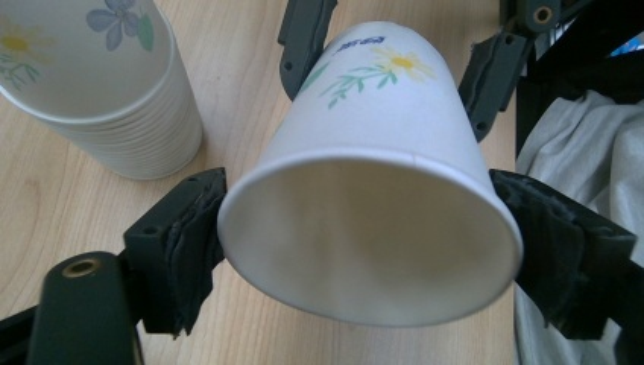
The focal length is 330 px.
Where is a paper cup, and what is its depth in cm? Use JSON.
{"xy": [340, 257], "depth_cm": 10.0}
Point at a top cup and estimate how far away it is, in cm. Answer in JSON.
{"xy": [85, 47], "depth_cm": 10.6}
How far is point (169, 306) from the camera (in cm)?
6.9
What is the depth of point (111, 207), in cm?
21.4
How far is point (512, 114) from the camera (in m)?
0.298
